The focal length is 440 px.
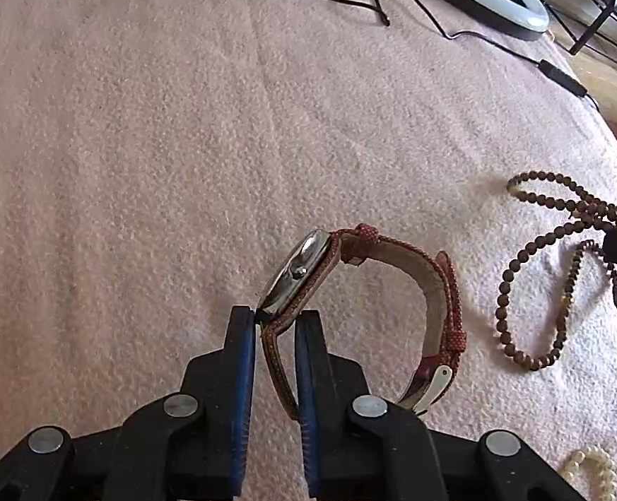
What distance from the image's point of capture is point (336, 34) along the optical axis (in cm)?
27.0

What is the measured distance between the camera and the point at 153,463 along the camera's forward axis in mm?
63

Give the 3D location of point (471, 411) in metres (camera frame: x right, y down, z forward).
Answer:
(0.074, 0.073, 0.178)

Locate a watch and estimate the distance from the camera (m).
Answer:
(365,280), 0.189 m

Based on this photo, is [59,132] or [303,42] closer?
[59,132]

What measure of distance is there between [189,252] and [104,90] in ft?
0.312

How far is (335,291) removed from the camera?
0.598 feet

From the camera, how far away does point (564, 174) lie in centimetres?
29.5

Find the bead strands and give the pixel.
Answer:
(527, 251)

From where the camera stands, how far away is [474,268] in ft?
0.708

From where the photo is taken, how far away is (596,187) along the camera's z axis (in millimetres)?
308

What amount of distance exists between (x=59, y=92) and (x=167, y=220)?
0.290 feet

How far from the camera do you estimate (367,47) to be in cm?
27.6

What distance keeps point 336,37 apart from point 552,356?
24.0 centimetres

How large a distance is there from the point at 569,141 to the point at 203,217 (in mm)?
324

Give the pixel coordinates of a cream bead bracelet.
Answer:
(591, 472)

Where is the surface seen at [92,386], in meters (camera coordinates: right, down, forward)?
(-0.072, 0.048, 0.131)

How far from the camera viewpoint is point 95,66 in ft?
0.621

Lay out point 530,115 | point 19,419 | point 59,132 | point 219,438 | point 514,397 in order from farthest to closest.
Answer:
point 530,115 > point 514,397 > point 59,132 > point 19,419 > point 219,438

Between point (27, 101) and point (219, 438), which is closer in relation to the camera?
point (219, 438)
